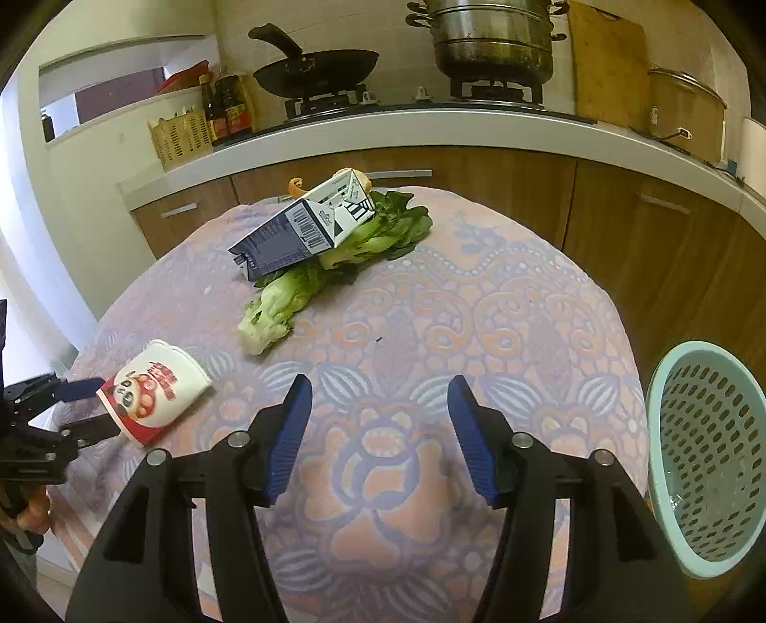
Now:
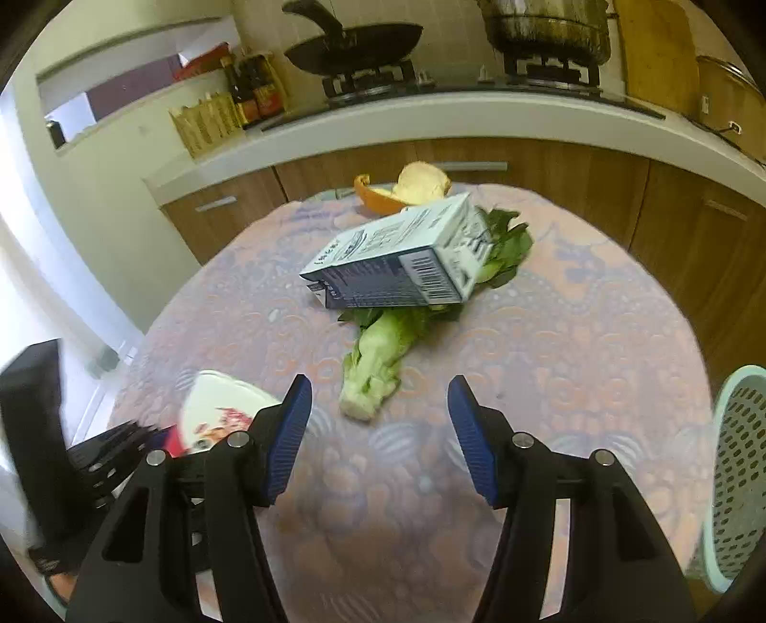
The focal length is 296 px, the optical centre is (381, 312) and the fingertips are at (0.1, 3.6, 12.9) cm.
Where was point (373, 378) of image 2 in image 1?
[264, 315]
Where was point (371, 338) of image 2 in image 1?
[270, 289]
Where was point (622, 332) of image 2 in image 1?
[515, 291]
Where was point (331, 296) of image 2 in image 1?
[251, 267]
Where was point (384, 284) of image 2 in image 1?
[281, 244]
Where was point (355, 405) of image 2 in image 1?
[244, 334]
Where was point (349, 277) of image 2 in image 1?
[260, 244]
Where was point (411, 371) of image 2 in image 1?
[304, 322]
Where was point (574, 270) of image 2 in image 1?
[471, 245]
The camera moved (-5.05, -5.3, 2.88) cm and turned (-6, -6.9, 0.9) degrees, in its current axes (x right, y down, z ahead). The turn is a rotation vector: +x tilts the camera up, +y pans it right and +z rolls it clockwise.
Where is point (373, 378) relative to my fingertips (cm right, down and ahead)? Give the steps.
Match in image 1: (264, 315)
Lens distortion: small
Without the rotation = (264, 315) rotated by (6, 6.9, -0.9) degrees = (303, 286)
Disparity in y = 286 − 378 = -92 px
Pixels from centre = 286 − 312 = -26 px
Depth = (focal length × move down − pixels from centre × move ahead) ÷ disparity = (296 × (-5.3) − (-26) × 2.88) ÷ (-92) = (-1568.8 − (-74.88)) ÷ (-92) = -1493.92 ÷ (-92) = 16.2 cm
Right of the camera = (x − centre x) × depth ÷ focal length = (373 − 381) × 16.2 ÷ 296 = -0.4 cm
Down from the camera = (y − centre y) × depth ÷ focal length = (378 − 312) × 16.2 ÷ 296 = 3.6 cm
From the fingertips = (right, down, depth) − fingertips = (-0.4, 3.6, 16.2) − (0.1, 3.6, 12.9) = (-0.5, 0.0, 3.3) cm
Would the fingertips close on that exact spot? no
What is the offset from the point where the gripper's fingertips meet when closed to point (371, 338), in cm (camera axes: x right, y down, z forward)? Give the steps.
Match in image 1: (270, 289)
Lens distortion: small
Without the rotation = (270, 289) rotated by (6, 6.9, -0.9) degrees = (307, 260)
Disparity in y = 260 − 338 = -78 px
Pixels from centre = 260 − 312 = -52 px
Depth = (focal length × move down − pixels from centre × move ahead) ÷ disparity = (296 × (-5.3) − (-52) × 2.88) ÷ (-78) = (-1568.8 − (-149.76)) ÷ (-78) = -1419.04 ÷ (-78) = 18.2 cm
Right of the camera = (x − centre x) × depth ÷ focal length = (371 − 381) × 18.2 ÷ 296 = -0.6 cm
Down from the camera = (y − centre y) × depth ÷ focal length = (338 − 312) × 18.2 ÷ 296 = 1.6 cm
From the fingertips = (right, down, depth) − fingertips = (-0.6, 1.6, 18.2) − (0.1, 3.6, 12.9) = (-0.7, -2.0, 5.3) cm
Would the fingertips close on that exact spot? no
